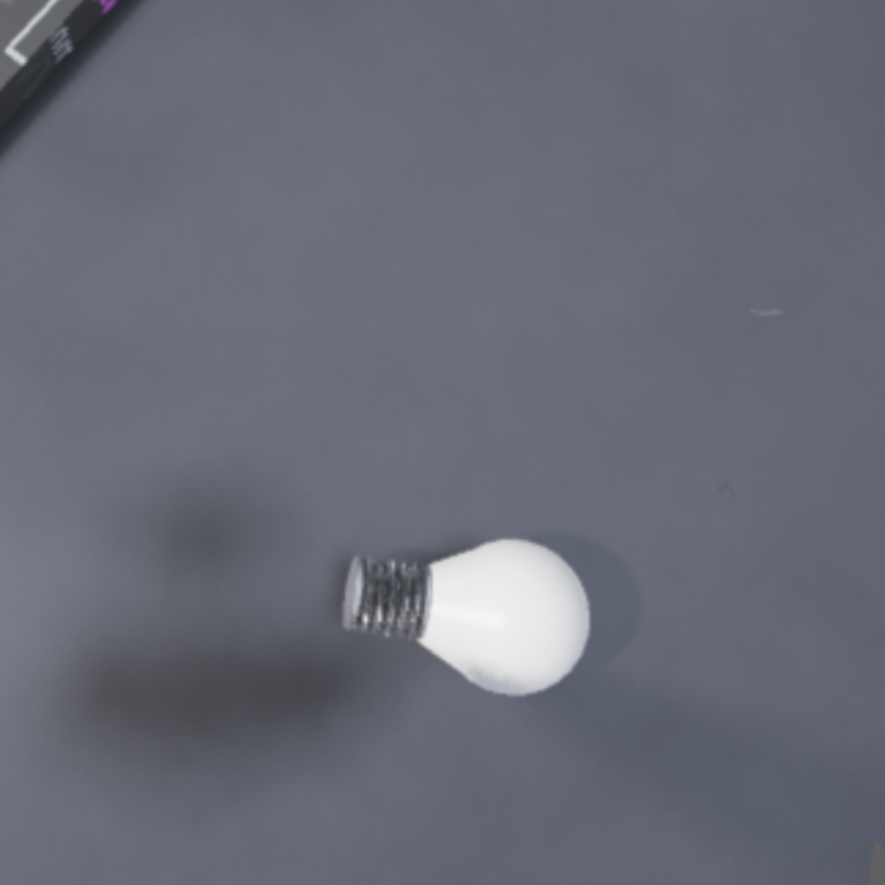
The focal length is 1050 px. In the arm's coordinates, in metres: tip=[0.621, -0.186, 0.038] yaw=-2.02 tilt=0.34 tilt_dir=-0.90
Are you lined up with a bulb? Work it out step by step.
Bulb: at (480, 612)
Going straight down, the gripper lands at: (296, 691)
Offset right in the picture ≈ 0.036 m
Offset up in the picture ≈ 0.020 m
Picture right, in the arm's axes = (cos(yaw), sin(yaw)) = (cos(-2.02), sin(-2.02)) = (-0.434, -0.901)
Picture up, in the arm's axes = (-sin(yaw), cos(yaw)) = (0.901, -0.434)
Move = offset right × picture right + offset up × picture up = 0.036 × (-0.434, -0.901) + 0.020 × (0.901, -0.434) = (0.002, -0.041) m
New position = tip + move = (0.621, -0.186) + (0.002, -0.041) = (0.623, -0.227) m
Distance to move = √(0.002² + (-0.041)²) = 0.041 m
Lined up (within 0.02 m)? 0.041 ≥ 0.02, so no
